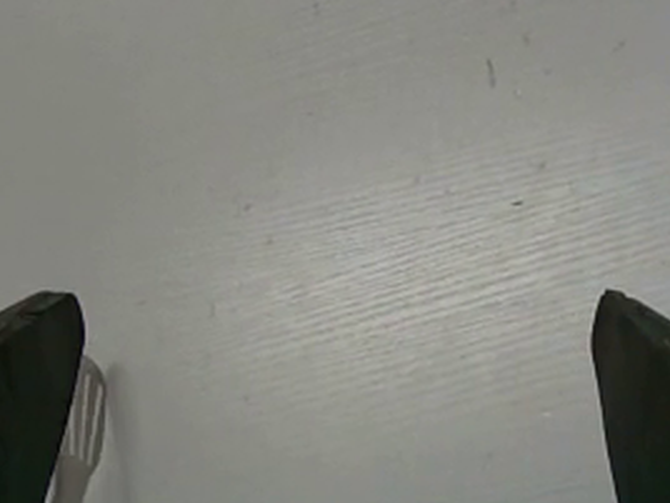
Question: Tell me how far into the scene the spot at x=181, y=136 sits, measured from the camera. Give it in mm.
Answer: 533

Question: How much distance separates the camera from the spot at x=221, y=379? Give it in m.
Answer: 0.503

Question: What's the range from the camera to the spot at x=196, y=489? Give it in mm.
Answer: 497

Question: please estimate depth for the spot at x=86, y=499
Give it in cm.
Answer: 51.3

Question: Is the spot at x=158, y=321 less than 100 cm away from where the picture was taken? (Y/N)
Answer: Y

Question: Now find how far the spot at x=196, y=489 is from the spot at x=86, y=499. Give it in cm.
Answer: 6.1

